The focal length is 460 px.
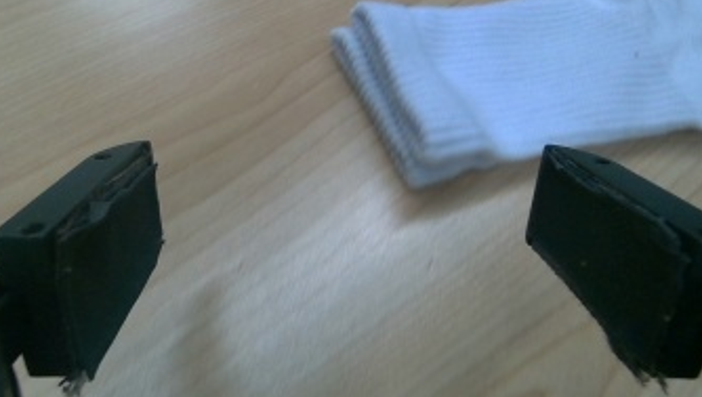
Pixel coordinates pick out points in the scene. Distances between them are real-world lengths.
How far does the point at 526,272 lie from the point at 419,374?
0.148 feet

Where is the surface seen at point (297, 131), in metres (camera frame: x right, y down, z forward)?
(-0.019, -0.023, 0.156)

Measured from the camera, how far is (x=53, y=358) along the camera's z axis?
67 millimetres

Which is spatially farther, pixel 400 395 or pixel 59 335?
pixel 400 395

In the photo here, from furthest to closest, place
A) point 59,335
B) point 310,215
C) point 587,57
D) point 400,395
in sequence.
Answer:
point 587,57 > point 310,215 > point 400,395 > point 59,335

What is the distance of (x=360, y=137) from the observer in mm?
157

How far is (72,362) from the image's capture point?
0.067 metres

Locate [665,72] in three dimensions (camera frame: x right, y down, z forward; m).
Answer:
(0.118, -0.048, 0.178)

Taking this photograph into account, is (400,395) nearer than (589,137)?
Yes

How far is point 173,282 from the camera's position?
12.7cm

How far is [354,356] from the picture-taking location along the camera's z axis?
123 millimetres

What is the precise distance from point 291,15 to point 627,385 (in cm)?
16.8

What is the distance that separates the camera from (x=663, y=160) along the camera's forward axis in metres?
0.165

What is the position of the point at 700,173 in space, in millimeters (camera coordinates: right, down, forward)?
(119, -9, 164)

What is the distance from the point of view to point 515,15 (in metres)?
0.180

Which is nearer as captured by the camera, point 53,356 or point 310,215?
point 53,356

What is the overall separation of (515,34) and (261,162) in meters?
0.109

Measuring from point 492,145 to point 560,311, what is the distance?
0.053 metres

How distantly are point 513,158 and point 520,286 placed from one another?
0.042 m

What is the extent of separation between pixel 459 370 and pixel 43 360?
0.097 meters

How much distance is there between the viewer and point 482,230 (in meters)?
0.145

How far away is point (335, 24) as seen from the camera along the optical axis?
184 mm

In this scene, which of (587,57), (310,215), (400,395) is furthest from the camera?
(587,57)
